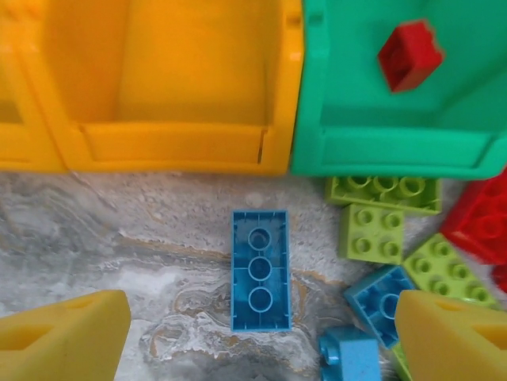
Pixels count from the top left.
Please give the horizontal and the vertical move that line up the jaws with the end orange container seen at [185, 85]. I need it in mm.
left: 52; up: 46
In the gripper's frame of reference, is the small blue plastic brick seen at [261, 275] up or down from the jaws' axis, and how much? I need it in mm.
down: 44
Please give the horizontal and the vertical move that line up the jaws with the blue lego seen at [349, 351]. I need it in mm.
right: 44; down: 65
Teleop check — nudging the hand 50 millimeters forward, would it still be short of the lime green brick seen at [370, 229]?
Yes
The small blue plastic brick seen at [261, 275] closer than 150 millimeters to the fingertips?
Yes
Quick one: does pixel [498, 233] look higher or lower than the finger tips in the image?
Higher
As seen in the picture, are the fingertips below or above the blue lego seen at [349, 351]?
Above
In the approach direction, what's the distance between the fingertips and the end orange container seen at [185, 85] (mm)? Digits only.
152
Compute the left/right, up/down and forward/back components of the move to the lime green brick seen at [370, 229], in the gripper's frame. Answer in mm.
right: 63; down: 25; forward: 83
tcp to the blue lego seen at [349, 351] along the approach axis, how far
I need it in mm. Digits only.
35
